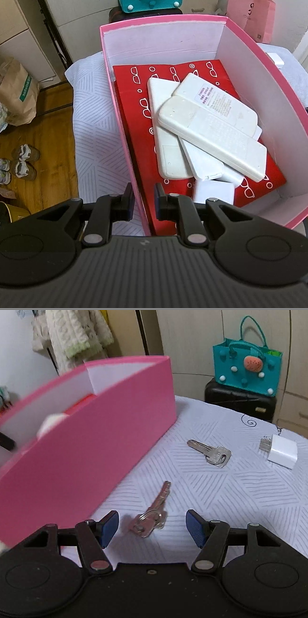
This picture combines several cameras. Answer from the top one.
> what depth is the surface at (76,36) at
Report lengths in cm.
~77.0 centimeters
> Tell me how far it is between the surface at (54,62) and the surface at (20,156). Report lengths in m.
~0.694 meters
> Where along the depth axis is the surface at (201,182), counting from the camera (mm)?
~190 millimeters
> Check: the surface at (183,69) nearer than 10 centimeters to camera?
nope
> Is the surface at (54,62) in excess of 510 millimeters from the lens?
yep
